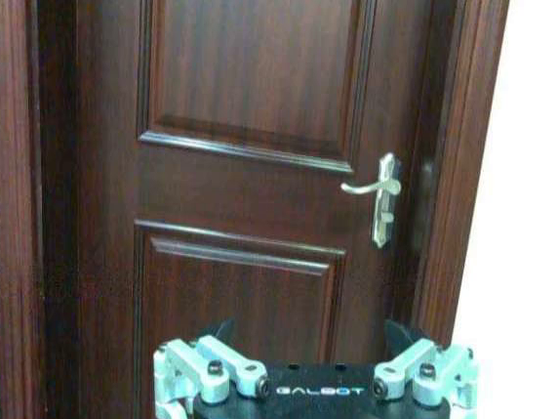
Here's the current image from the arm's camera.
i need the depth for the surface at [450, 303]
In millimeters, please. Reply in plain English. Seen from the camera, the surface at [450, 303] lies at a depth of 567 mm.
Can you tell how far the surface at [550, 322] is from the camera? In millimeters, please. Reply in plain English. The depth of the surface at [550, 322] is 586 mm.
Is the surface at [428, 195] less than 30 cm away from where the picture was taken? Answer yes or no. No
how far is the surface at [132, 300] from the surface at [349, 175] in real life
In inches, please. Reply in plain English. The straight-line distance between the surface at [349, 175] and the surface at [132, 300] is 20.2 in.
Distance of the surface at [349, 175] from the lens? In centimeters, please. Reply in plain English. In this image, the depth of the surface at [349, 175] is roughly 66.1 cm.
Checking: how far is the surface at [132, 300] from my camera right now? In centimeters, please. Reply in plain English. The z-distance from the camera to the surface at [132, 300] is 71.0 cm.
